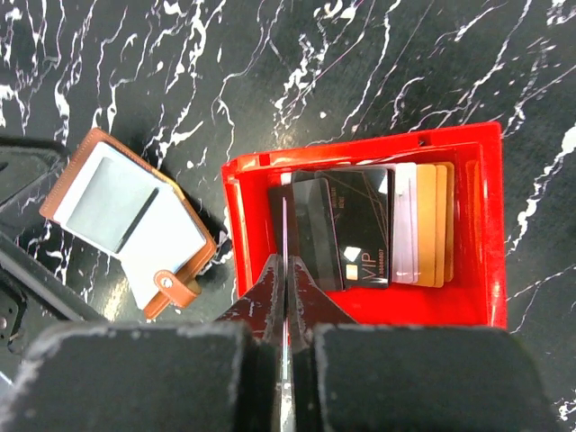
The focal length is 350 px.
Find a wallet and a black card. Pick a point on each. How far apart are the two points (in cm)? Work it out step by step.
Wallet: at (117, 202), depth ≈ 32.8 cm
Black card: at (363, 191), depth ≈ 24.6 cm
Difference across the image ≈ 21.3 cm
Depth difference = 32.8 − 24.6 = 8.2 cm
Distance = √(difference across the image² + depth difference²) = √(21.3² + 8.2²) = 22.8 cm
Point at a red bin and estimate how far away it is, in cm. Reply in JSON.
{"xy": [471, 301], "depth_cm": 22.4}
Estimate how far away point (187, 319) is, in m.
0.339
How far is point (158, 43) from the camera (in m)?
0.306
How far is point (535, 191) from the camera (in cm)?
23.5
